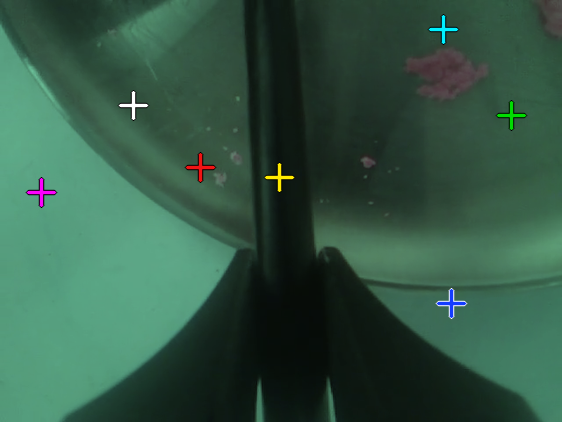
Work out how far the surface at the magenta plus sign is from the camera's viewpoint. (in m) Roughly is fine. About 0.17 m
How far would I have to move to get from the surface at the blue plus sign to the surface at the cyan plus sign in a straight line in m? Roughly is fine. About 0.09 m
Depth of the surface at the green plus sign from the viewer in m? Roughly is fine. About 0.12 m
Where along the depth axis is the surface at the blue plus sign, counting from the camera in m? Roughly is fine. About 0.14 m
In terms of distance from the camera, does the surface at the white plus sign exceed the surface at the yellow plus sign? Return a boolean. True
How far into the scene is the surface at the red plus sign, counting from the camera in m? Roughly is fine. About 0.13 m
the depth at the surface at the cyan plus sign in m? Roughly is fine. About 0.12 m
